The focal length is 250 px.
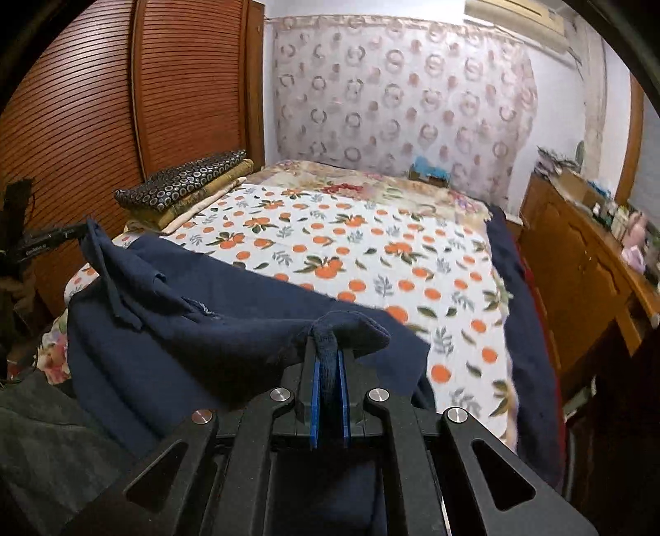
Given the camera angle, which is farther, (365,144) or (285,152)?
(285,152)

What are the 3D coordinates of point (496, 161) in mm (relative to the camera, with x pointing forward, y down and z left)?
(1557, -962, -1328)

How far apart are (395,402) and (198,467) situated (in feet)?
0.20

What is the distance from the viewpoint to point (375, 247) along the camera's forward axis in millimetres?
361

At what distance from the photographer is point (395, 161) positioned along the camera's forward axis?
1.94 m

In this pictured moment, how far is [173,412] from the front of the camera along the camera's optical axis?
0.430 ft

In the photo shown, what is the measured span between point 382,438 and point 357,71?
2294 millimetres

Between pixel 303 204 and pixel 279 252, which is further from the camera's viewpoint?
pixel 303 204

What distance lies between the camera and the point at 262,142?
2185mm

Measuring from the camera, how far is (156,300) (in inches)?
7.27

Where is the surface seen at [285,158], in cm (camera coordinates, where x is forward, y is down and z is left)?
(227.7, -120.9, 42.5)

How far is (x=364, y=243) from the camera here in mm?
368

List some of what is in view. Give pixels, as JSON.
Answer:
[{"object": "navy garment", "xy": [231, 313]}]

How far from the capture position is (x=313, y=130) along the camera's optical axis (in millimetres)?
2006

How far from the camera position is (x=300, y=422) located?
6.8cm

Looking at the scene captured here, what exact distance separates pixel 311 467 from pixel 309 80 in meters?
2.43

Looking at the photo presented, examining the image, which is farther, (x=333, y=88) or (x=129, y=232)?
(x=333, y=88)

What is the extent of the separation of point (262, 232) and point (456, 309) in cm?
29.5
